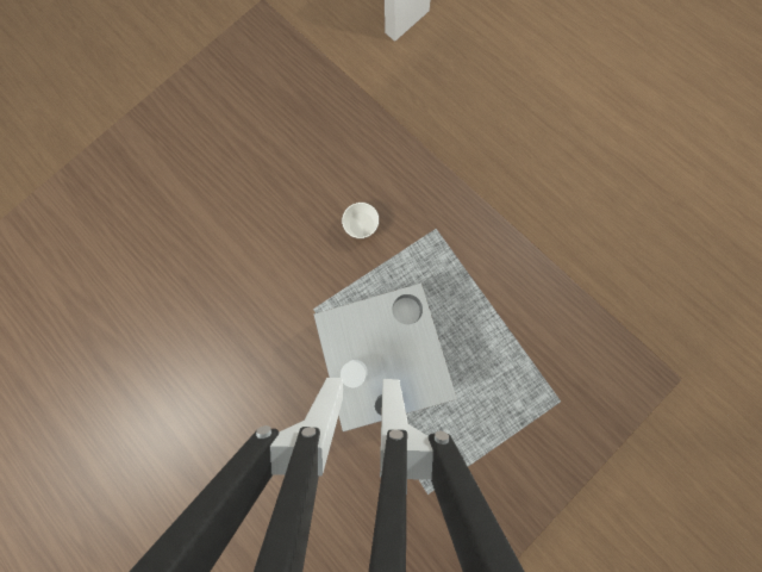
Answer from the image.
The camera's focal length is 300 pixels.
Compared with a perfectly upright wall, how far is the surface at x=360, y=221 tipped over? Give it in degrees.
89
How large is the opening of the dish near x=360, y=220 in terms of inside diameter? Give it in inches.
2.3
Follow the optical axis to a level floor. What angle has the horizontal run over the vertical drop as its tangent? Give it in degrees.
9
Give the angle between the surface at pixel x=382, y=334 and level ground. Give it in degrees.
0
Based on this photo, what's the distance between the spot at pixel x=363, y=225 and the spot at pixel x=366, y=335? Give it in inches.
7.9
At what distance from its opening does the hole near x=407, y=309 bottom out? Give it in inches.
2.0
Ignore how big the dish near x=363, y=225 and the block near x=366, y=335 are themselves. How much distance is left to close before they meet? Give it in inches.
4.1
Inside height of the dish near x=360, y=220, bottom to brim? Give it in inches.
0.9
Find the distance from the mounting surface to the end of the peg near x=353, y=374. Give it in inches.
1.0
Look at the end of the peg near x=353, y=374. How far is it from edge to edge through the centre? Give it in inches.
1.3
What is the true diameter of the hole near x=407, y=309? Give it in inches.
1.8
